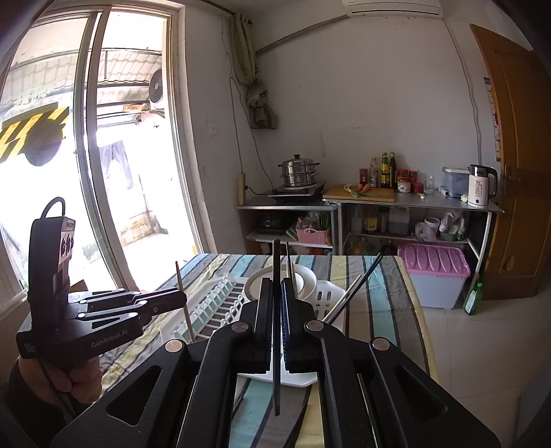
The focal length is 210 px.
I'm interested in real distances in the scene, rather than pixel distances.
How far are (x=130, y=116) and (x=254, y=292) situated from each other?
11.285 ft

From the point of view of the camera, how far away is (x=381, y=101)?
120.0 centimetres

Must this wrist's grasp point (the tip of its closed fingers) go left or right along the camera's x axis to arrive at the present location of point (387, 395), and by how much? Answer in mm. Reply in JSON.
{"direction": "right", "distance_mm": 32}

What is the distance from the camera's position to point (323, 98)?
1.397 metres

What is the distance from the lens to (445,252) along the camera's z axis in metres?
1.133

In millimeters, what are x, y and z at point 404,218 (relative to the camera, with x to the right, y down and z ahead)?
(926, -89, 1295)

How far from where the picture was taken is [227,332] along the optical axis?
0.242 feet

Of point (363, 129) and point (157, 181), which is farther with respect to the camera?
point (157, 181)

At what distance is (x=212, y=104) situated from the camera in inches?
48.67

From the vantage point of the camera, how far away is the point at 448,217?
3.520 feet

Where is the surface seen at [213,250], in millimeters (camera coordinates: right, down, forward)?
(-424, 133, 1456)

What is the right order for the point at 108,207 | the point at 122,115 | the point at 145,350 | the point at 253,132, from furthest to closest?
the point at 122,115
the point at 253,132
the point at 108,207
the point at 145,350

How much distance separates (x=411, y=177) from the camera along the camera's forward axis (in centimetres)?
125.6

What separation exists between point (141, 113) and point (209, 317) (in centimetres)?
329.2

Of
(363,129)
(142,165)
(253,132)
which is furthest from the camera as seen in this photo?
(142,165)

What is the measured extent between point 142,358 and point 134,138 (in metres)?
3.182

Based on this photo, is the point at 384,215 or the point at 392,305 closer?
the point at 392,305

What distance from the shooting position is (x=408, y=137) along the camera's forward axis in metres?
1.198

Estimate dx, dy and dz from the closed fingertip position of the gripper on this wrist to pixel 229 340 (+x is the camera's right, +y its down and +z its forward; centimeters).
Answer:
(-1.7, 0.4, -6.0)

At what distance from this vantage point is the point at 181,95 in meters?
1.078

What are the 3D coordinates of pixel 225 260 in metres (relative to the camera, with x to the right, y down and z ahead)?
(-0.172, 0.104, 0.738)

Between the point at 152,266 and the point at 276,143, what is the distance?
2117mm

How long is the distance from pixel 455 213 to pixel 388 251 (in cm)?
60.8

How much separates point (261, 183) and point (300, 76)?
0.999 m

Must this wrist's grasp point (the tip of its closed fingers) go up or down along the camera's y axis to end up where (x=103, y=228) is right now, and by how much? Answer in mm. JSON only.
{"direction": "up", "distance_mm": 48}

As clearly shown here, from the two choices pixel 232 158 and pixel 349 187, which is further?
pixel 232 158

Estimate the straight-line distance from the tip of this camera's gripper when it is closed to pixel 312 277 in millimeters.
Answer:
321
